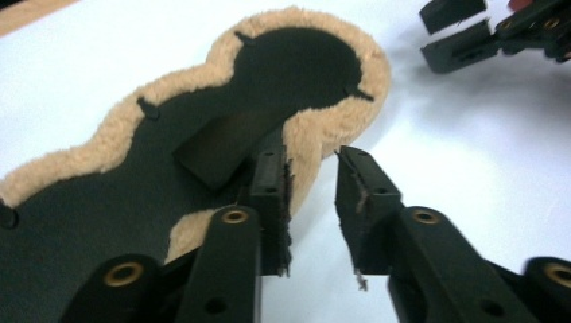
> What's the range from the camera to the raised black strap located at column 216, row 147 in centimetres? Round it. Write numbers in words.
sixteen centimetres
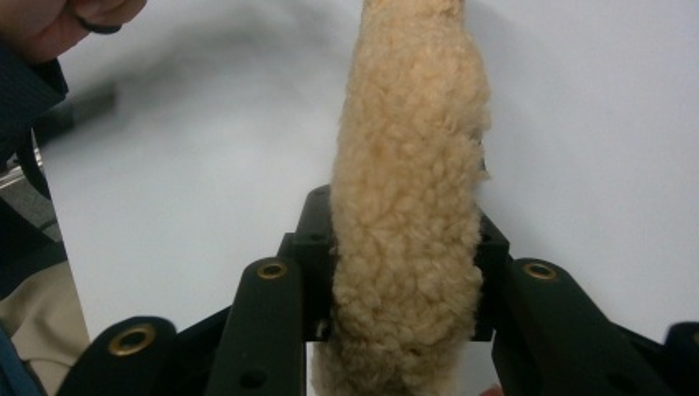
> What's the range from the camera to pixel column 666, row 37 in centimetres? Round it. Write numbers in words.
twenty-five centimetres
